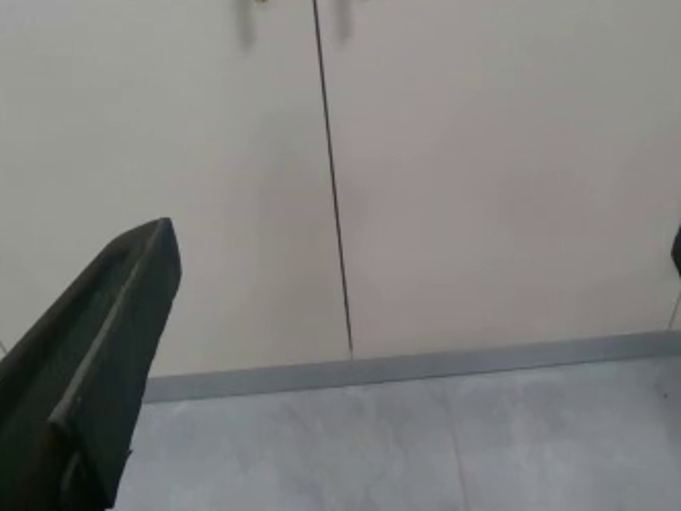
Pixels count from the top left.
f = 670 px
Prompt: Distance of the double cupboard doors at [302, 97] from the lens? Answer in cm. Tell me briefly.
Response: From where the picture was taken, the double cupboard doors at [302, 97] is about 61.4cm away.

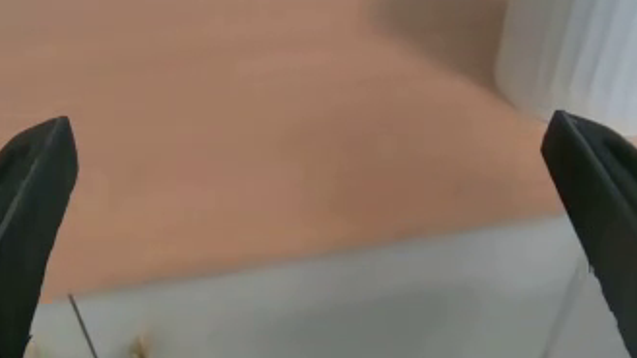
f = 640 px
Prompt: Distance of pixel [314, 59] from the lens? Answer in cm. Tell me briefly.
Response: From where the picture was taken, pixel [314, 59] is about 57.8cm away.

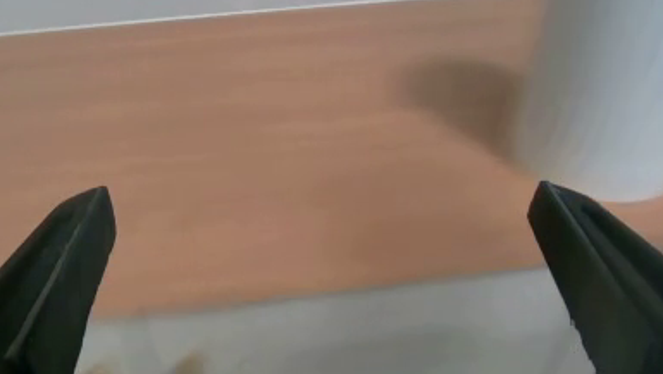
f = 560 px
Prompt: Distance of the white holder at [639, 52] from the lens? Answer in cm. Tell me briefly.
Response: From where the picture was taken, the white holder at [639, 52] is about 42.5cm away.

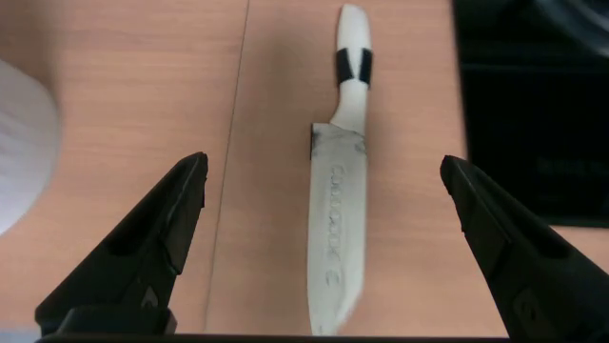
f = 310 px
Prompt: Distance of pixel [287, 235] from the lens? Answer in cm. Tell me briefly.
Response: From where the picture was taken, pixel [287, 235] is about 24.1cm away.

